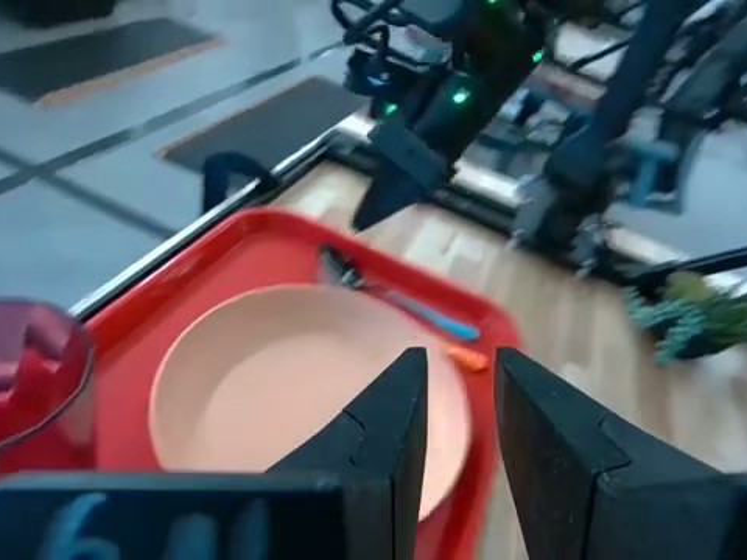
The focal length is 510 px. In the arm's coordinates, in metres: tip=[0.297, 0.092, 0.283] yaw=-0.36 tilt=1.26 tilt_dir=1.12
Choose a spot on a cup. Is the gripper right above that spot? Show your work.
Cup: pixel (7, 391)
Where the gripper would land: below the image
Error right in the image ≈ -0.197 m
Error up in the image ≈ 0.105 m
Image right, in the arm's axes = (cos(yaw), sin(yaw)) = (cos(-0.36), sin(-0.36)) = (0.936, -0.352)
Image up, in the arm's axes = (-sin(yaw), cos(yaw)) = (0.352, 0.936)
Move = error right * image right + error up * image up = -0.197 * (0.936, -0.352) + 0.105 * (0.352, 0.936) = (-0.147, 0.168) m
New position = tip + move = (0.297, 0.092) + (-0.147, 0.168) = (0.150, 0.260) m
Length of the move = sqrt((-0.147)^2 + 0.168^2) = 0.223 m
Lined up (within 0.02 m)? 0.223 >= 0.02, so no
